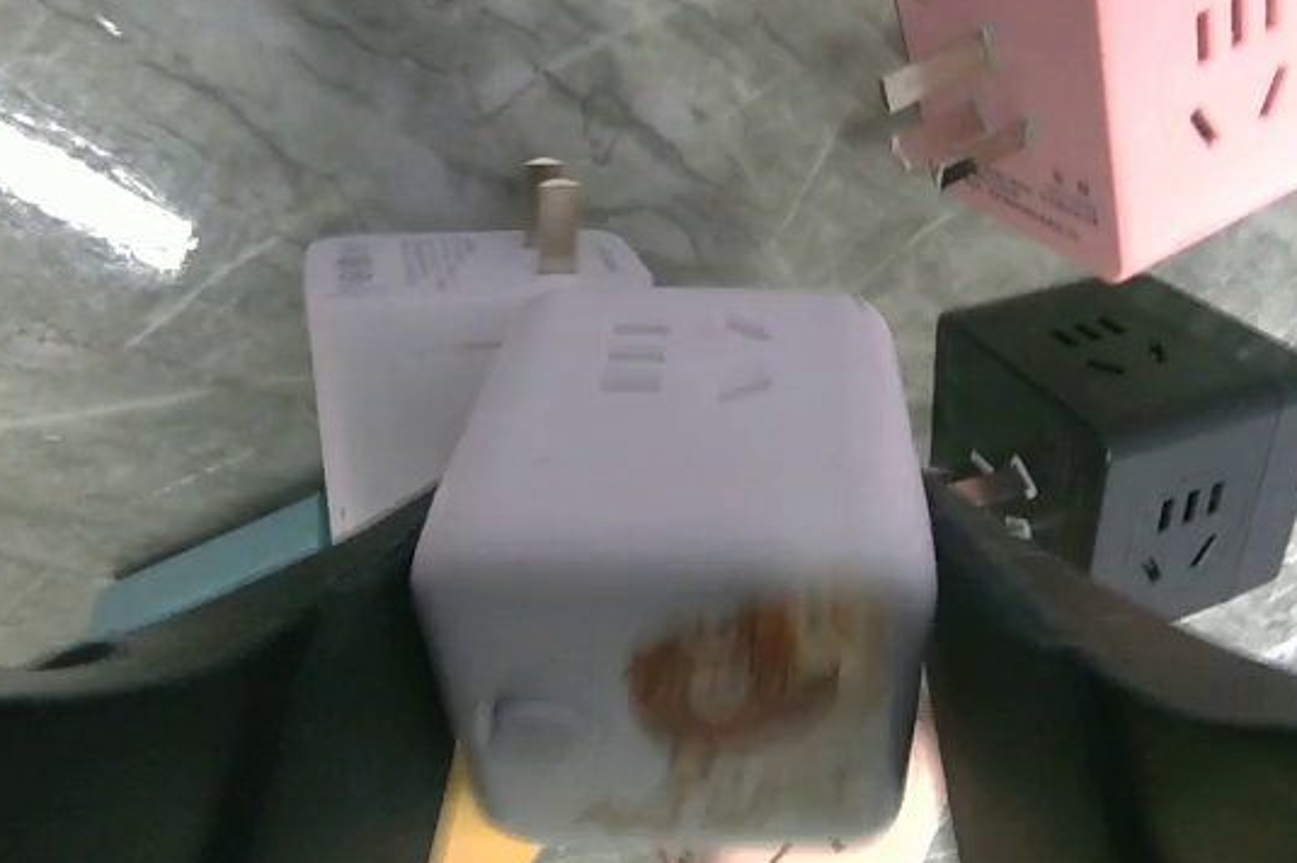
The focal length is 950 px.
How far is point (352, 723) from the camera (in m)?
0.095
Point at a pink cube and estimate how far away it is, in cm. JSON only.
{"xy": [1181, 20], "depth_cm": 13.5}
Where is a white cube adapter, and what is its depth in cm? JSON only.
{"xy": [393, 357], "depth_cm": 14.7}
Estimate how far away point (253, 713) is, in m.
0.076
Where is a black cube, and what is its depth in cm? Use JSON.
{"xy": [1133, 432], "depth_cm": 17.7}
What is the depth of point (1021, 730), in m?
0.086
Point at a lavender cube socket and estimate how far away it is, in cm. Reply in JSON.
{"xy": [672, 544], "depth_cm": 9.7}
